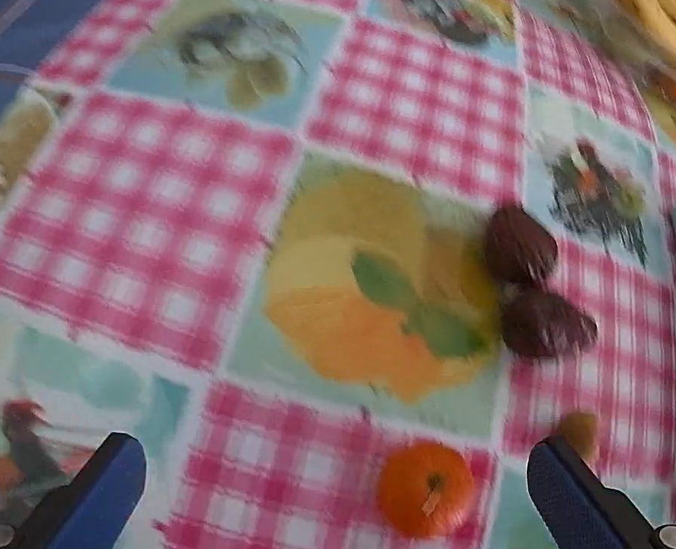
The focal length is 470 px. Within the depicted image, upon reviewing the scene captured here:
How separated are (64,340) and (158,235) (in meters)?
0.061

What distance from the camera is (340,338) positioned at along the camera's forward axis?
19.1cm

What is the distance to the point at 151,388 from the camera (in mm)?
167

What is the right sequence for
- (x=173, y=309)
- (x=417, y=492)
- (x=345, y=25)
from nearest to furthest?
(x=417, y=492) → (x=173, y=309) → (x=345, y=25)

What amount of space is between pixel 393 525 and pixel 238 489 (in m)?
0.059

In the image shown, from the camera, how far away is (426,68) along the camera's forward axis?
10.76 inches

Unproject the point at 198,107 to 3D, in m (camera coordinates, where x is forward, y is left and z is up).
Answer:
(0.227, 0.073, 0.089)

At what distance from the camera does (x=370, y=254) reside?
0.210 metres

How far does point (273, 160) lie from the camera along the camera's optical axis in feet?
0.726

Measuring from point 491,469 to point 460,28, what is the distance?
292 millimetres

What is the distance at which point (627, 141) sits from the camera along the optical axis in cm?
29.0

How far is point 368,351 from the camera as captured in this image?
0.191 meters

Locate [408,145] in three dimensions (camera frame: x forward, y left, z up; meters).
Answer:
(0.243, -0.038, 0.070)

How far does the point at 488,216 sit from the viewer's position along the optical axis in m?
0.215

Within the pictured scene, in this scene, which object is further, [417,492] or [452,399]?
[452,399]

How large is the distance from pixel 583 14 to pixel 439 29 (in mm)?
227

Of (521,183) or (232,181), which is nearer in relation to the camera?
(232,181)

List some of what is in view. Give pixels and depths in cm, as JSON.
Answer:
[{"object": "small brown nut", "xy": [580, 432], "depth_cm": 17.2}, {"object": "small orange", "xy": [425, 490], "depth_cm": 14.3}]
